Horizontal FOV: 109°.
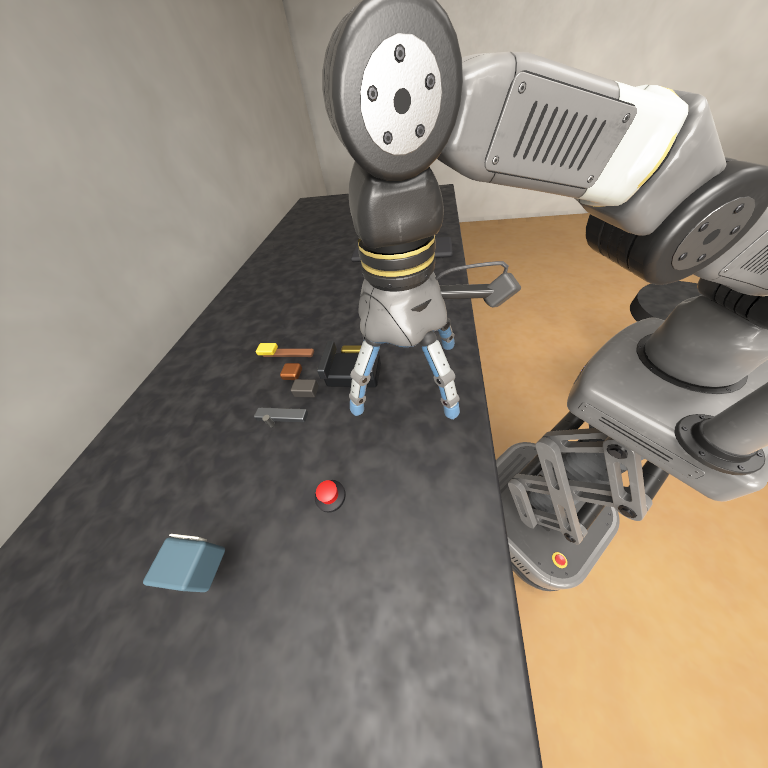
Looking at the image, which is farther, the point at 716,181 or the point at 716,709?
the point at 716,709

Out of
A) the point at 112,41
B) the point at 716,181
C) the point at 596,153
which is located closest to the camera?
the point at 596,153

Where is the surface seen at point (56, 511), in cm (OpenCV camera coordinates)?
(-70.8, 27.6, 58.5)

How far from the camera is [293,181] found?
8.149 ft

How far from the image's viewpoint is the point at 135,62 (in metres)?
1.14

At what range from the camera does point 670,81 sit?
7.707 feet

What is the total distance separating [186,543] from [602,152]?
620 mm

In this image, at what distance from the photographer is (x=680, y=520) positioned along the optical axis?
1193 mm

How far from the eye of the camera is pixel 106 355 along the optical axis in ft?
3.47

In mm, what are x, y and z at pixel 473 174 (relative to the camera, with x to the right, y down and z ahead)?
(54, -127, 164)

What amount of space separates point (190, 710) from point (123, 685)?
0.12 m

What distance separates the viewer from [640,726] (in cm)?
86.2

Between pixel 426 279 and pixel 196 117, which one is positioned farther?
pixel 196 117

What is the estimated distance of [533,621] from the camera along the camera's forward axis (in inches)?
40.98

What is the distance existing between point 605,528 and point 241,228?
2.50 m

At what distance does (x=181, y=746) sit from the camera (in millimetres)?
358

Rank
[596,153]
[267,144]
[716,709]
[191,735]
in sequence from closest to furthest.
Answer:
[596,153] < [191,735] < [716,709] < [267,144]

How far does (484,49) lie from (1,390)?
382.8 centimetres

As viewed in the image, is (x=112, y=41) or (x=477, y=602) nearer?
(x=477, y=602)

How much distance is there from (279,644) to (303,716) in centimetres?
8.6

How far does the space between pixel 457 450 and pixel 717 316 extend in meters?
0.44

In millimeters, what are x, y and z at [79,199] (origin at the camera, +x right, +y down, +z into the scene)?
(-1087, -659, 967)

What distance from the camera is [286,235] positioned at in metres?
1.42
